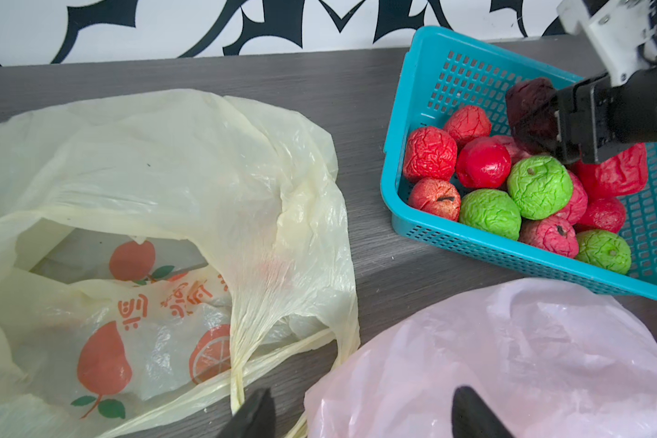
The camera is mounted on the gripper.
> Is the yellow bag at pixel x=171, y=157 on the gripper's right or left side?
Left.
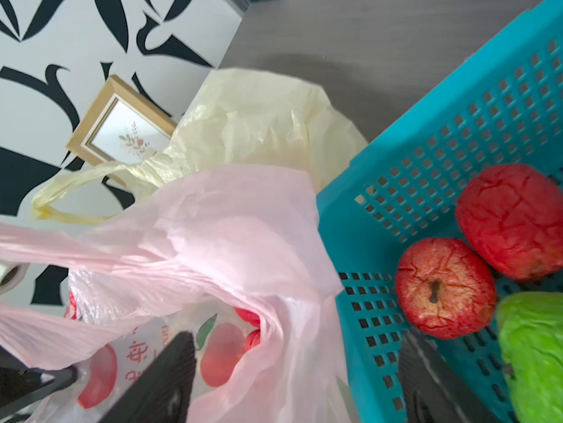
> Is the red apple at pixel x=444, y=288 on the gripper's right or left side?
Right.
